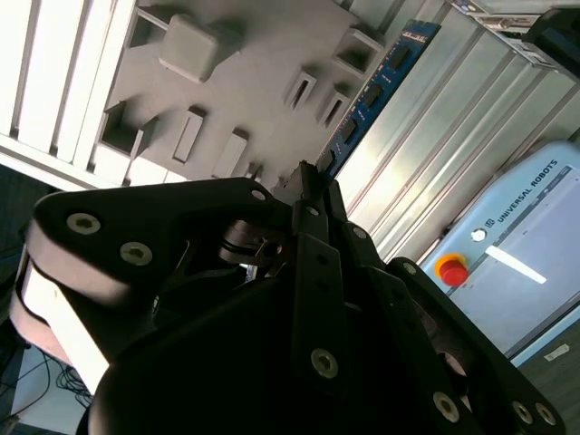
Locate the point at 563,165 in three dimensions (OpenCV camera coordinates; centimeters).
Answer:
(27.3, -4.9, 35.3)

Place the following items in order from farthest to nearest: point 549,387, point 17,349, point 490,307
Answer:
point 549,387 > point 17,349 > point 490,307

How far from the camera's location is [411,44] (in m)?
0.14

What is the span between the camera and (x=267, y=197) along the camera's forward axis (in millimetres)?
119

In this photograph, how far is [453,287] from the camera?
43.4 centimetres

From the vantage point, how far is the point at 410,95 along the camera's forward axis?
35.1 cm

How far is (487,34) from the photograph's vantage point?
1.059ft

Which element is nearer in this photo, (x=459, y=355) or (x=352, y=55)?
(x=459, y=355)

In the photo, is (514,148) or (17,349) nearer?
(514,148)

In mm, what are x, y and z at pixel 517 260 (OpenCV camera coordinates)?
(269, 54, 418)

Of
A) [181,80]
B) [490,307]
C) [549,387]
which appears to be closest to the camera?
[181,80]

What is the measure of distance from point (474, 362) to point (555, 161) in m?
0.34

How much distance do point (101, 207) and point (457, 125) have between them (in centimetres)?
36.8

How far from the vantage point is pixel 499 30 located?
0.962ft

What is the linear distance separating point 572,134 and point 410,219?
0.18 meters

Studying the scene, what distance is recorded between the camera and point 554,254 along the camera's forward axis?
417 millimetres

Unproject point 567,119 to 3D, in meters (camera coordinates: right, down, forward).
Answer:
(0.286, -0.098, 0.364)

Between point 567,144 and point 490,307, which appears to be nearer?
point 567,144

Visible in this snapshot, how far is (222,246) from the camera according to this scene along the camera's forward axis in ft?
0.36

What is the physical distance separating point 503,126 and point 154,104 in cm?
35.3

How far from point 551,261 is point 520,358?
0.17 meters

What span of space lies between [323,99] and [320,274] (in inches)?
11.25

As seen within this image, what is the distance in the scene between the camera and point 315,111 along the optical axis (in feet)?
1.16
